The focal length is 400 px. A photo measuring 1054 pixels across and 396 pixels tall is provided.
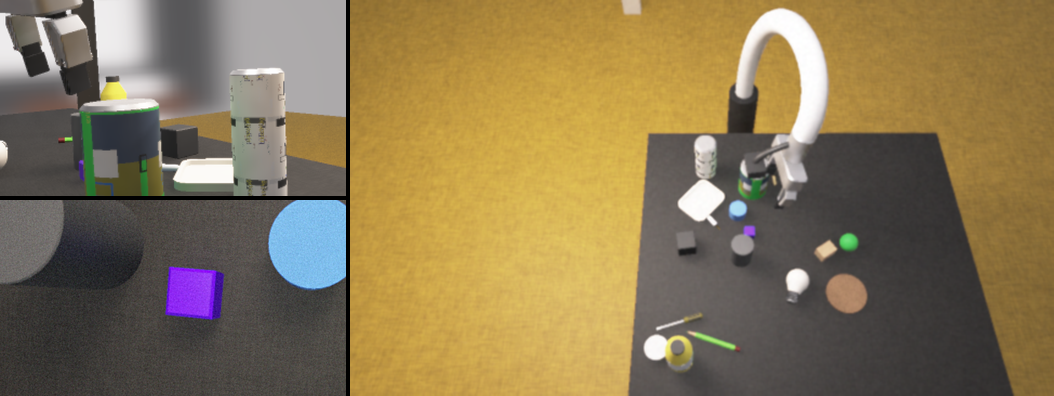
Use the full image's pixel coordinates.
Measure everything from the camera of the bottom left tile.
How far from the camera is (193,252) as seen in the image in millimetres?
228

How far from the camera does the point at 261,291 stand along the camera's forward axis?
0.709ft

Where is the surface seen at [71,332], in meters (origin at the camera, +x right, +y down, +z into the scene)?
(-0.060, 0.021, 0.252)

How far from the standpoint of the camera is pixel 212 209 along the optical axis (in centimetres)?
22.5

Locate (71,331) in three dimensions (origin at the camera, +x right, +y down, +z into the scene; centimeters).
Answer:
(-6.0, 2.1, 25.2)

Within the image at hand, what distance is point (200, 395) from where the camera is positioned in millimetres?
227

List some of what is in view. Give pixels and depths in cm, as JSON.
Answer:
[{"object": "cube", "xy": [194, 293], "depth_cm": 20.3}, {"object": "cylinder", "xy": [315, 242], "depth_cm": 17.7}]

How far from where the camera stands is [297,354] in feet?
0.688

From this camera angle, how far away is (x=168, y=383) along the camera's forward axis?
0.763 ft

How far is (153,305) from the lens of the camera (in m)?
0.236

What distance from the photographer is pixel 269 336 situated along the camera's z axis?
0.704 ft
